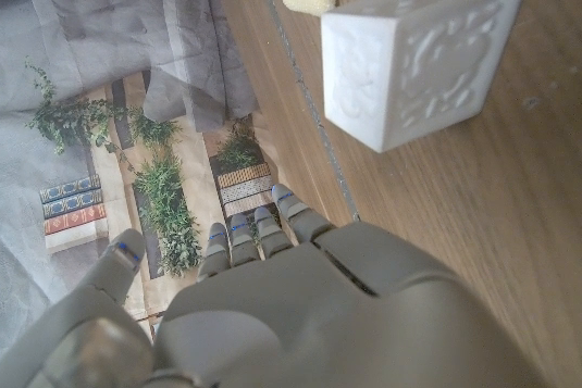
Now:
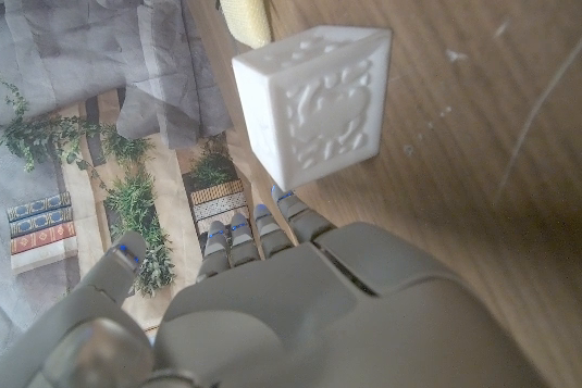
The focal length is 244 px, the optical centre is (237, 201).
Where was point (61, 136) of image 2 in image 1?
[89, 119]
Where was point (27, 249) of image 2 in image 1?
[60, 230]
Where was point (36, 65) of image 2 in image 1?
[62, 48]
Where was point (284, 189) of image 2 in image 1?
[380, 149]
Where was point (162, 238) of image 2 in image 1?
[190, 221]
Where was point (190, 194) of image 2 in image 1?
[218, 177]
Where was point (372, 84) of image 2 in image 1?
[495, 30]
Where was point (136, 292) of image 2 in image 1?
[165, 273]
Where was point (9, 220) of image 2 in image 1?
[42, 201]
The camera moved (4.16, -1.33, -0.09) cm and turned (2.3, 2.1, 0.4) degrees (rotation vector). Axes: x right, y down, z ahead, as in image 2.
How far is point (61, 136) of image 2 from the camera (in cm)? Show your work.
Match in image 1: (89, 119)
Lens distortion: small, but non-square pixels can throw off triangulation
Estimated depth ≈ 57.0 cm
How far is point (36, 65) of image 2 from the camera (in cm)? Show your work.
Match in image 1: (62, 48)
Lens distortion: small, but non-square pixels can throw off triangulation
Estimated depth ≈ 63.2 cm
